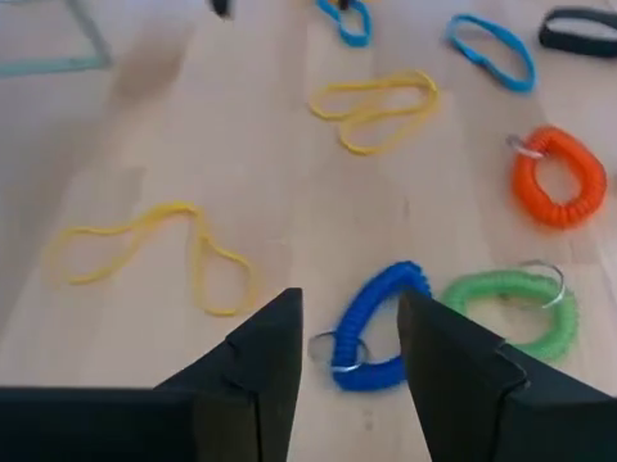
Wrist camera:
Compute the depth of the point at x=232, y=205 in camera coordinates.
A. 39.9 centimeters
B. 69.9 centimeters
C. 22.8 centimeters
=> C
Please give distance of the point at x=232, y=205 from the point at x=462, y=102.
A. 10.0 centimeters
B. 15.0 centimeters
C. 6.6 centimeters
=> B
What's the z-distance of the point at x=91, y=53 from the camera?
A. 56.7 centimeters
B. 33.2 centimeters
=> B
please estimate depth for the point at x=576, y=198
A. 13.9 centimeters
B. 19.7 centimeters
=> B
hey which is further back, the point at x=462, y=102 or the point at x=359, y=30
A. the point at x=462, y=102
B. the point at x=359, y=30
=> B
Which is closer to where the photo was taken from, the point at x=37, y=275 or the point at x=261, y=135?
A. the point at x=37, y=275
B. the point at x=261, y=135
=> A
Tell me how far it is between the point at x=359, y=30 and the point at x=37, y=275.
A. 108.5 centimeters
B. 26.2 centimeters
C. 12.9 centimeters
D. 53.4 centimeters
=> B
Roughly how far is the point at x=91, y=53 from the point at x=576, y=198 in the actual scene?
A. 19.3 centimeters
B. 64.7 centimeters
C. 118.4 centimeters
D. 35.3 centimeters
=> D
